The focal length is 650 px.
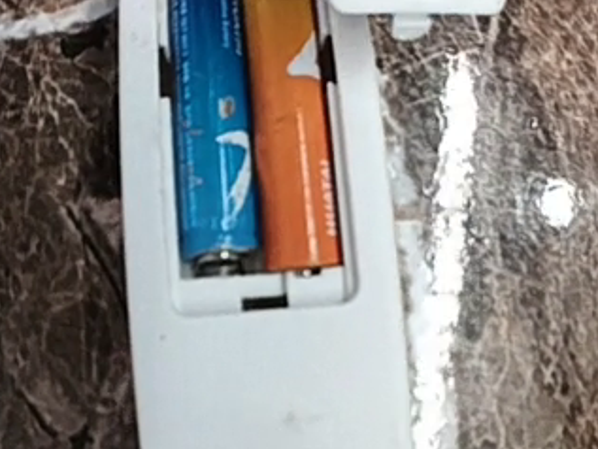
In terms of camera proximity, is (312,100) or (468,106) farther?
(468,106)

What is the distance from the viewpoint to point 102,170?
102 mm

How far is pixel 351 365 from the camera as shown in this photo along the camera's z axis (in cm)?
8.0

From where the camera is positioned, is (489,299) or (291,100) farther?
(489,299)

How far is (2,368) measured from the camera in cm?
9.5

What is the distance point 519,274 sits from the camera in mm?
109

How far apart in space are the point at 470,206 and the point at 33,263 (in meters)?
0.07

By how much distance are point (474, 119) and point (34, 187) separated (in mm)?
76

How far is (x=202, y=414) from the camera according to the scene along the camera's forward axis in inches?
3.03

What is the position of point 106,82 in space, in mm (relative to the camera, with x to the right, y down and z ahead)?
(-32, -24, 104)

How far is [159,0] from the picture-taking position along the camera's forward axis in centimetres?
8.8

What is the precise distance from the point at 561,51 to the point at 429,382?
0.225ft

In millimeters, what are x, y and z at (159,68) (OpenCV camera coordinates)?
(-19, -21, 86)

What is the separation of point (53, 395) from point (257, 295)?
0.04m

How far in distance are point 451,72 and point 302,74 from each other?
0.125 feet

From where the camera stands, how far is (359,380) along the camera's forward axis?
3.12 inches

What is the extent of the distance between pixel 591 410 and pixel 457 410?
27mm

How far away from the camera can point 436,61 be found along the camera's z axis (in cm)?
11.3

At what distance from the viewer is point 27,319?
0.10 meters

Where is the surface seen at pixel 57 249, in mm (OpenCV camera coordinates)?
(-39, 4, 99)

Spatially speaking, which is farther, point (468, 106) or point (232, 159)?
point (468, 106)
